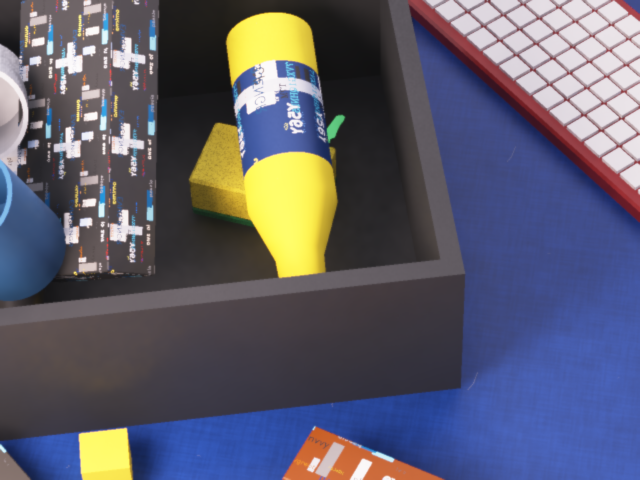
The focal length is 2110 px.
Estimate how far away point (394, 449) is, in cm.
135.4
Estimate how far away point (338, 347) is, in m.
1.333
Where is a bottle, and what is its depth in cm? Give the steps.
Position in the image: (283, 139)
Edge pixels: (240, 150), (327, 138)
Size in the image = √((327 − 240)² + (150 − 138)²) = 88 px
Actual size ≈ 5.8 cm
Depth = focal length × actual size ÷ size in the image = 2110 × 5.8 ÷ 88 = 139.1 cm
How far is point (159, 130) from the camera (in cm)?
153.4
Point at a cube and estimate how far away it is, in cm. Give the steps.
Position in the image: (106, 455)
Edge pixels: (81, 457), (130, 454)
Size in the image = √((130 − 81)² + (457 − 454)²) = 49 px
Actual size ≈ 3.1 cm
Depth = focal length × actual size ÷ size in the image = 2110 × 3.1 ÷ 49 = 133.5 cm
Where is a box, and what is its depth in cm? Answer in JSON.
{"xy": [93, 129], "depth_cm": 134.0}
